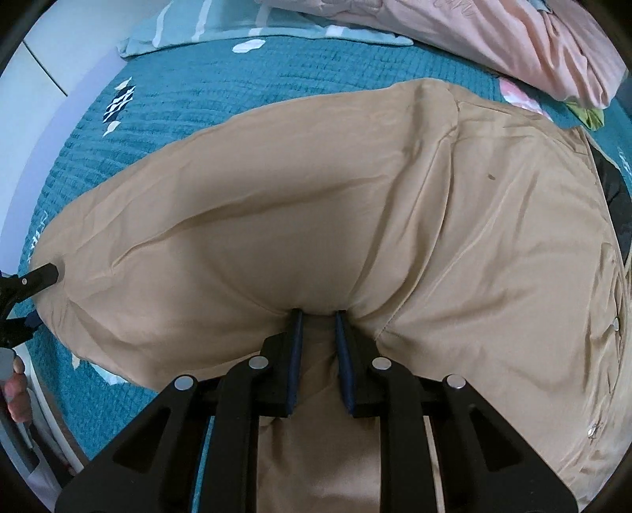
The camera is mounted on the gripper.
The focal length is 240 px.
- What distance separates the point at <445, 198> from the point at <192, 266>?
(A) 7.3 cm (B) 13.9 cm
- B
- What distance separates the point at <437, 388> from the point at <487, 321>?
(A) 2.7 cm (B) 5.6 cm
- B
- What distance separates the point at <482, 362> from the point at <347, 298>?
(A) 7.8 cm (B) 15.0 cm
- A
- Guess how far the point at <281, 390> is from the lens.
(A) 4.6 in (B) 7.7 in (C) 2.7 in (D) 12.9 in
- C
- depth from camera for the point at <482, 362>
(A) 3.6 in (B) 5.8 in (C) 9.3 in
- A
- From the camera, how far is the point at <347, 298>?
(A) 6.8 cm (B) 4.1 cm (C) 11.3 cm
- C
